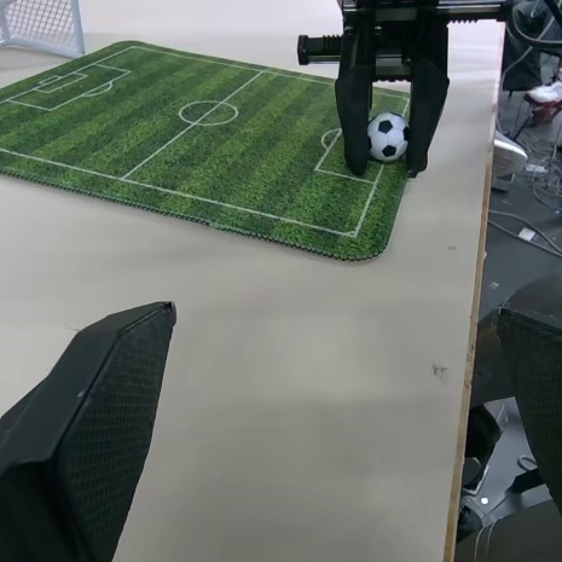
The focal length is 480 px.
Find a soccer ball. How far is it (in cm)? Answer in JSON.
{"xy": [389, 132], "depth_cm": 23.6}
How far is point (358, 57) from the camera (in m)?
0.219
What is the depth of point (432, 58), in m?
0.221
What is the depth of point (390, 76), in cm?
23.3
